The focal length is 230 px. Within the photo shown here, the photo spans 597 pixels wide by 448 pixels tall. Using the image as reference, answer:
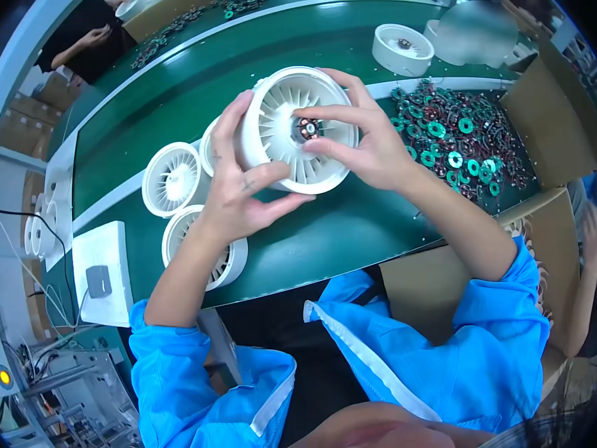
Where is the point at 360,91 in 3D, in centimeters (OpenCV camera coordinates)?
(6.9, -14.6, 21.5)

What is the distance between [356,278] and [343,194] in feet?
0.719

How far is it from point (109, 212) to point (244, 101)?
0.510 meters

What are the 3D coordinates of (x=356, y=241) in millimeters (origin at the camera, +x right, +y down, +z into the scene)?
(99, 29, 382)

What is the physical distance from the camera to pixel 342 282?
495 millimetres

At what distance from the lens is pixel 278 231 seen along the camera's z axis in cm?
39.4

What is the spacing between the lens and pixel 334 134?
0.925 ft

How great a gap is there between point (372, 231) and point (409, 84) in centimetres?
32.5

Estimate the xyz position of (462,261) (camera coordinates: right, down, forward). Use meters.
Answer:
(0.240, 0.051, 0.266)

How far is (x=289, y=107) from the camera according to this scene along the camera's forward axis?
233mm

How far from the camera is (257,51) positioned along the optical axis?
0.444 metres

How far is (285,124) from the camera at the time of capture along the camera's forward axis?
0.231 m

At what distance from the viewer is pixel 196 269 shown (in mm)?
265

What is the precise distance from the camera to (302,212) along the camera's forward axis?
1.285ft

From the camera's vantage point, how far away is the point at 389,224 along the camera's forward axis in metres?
0.375
